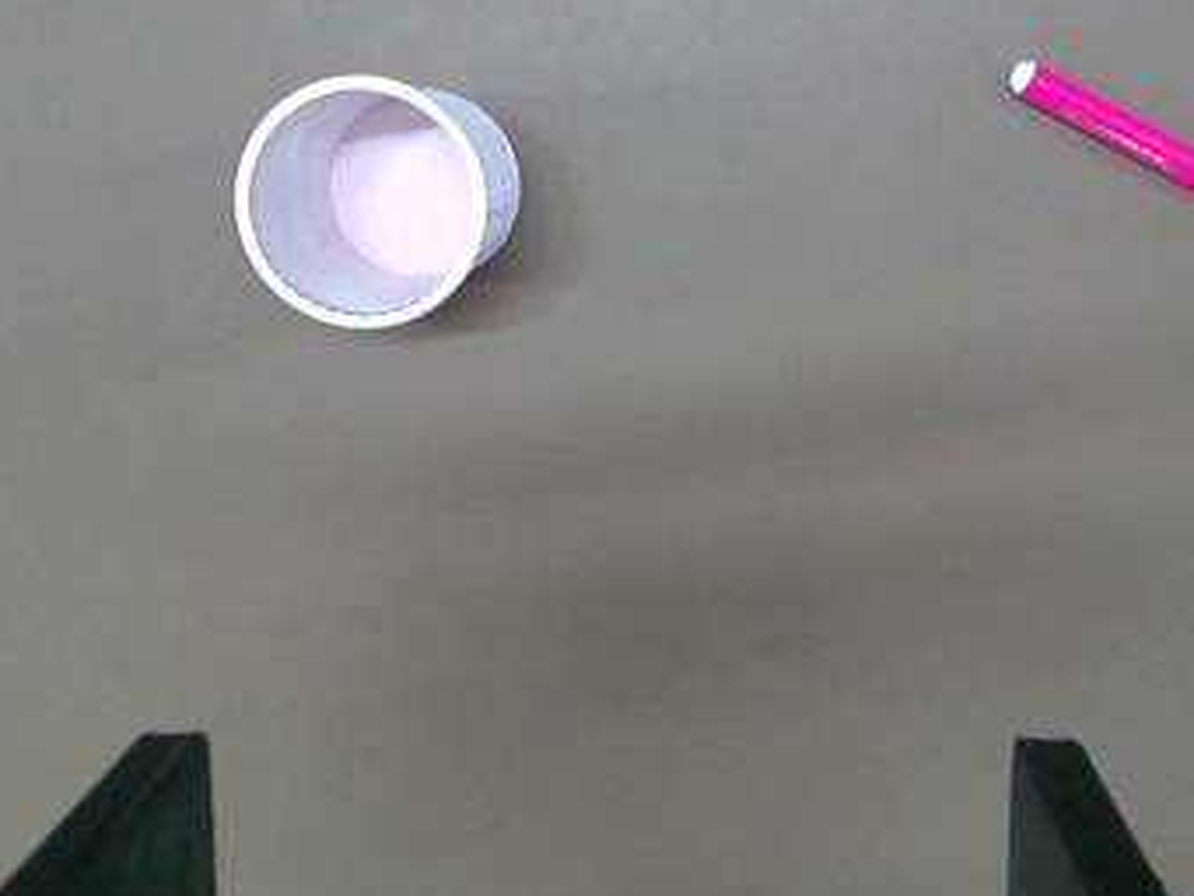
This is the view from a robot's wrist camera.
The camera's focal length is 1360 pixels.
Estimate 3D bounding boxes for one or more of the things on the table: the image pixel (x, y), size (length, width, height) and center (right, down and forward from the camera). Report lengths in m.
white cup: [365, 201]; [0.099, 0.090, 0.090]; [-0.079, -0.097, 0.532] m

